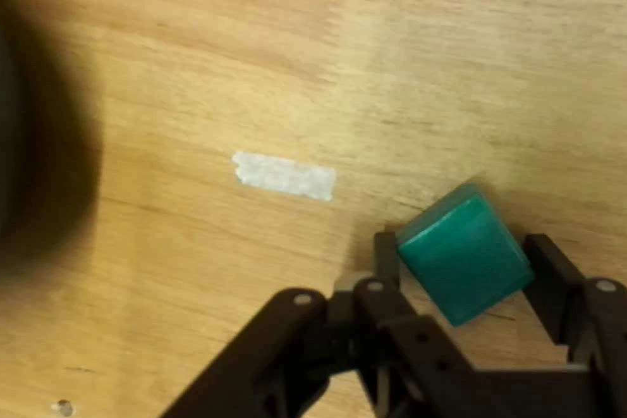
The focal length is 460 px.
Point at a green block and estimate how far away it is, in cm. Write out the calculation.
Position in the image: (468, 259)
Endpoints: (422, 287), (506, 226)
Span in pixels = sqrt((506 - 422)^2 + (287 - 226)^2) = 104 px
Real span ≈ 3.4 cm
Distance = focal length * real span / span in pixels = 460 * 3.4 / 104 = 15.0 cm
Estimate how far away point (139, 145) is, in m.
0.191
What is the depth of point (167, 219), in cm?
19.6
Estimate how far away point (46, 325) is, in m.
0.221
